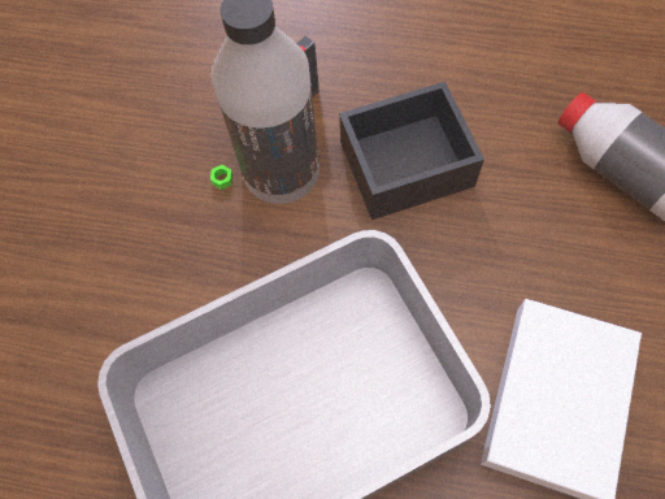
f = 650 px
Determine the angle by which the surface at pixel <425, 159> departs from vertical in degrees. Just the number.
90
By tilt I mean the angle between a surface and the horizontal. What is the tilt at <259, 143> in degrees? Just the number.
90
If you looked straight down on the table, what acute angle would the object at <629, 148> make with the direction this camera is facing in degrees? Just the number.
40
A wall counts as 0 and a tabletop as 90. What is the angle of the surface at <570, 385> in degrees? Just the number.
90
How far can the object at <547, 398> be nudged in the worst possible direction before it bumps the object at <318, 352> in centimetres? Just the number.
1.0
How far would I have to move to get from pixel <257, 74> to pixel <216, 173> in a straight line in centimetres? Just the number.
15.1
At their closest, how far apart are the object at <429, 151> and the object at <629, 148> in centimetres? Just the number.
7.5
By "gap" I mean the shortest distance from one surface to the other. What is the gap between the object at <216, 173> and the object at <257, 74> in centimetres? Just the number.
0.8
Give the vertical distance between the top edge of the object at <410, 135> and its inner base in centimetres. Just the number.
3.7
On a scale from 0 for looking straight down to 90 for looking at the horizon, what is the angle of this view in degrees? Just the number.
23
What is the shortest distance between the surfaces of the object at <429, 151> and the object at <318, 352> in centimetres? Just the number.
3.7
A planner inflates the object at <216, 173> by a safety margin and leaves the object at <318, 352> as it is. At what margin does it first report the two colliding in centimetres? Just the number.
10.9
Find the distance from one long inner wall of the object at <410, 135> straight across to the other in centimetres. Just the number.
6.5
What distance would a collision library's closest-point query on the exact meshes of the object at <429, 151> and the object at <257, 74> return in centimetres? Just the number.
2.2
